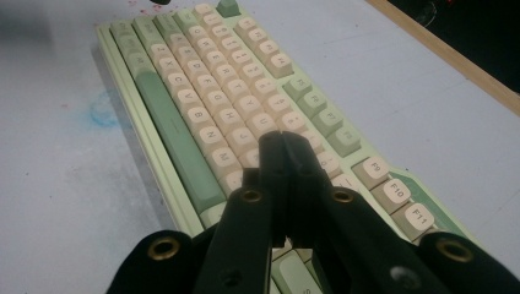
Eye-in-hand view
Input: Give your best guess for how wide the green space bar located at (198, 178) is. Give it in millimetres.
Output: Close to 17 mm.
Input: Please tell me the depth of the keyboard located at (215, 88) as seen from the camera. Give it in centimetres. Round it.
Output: Maybe 20 cm.
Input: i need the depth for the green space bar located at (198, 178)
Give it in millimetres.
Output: Roughly 157 mm from the viewpoint.
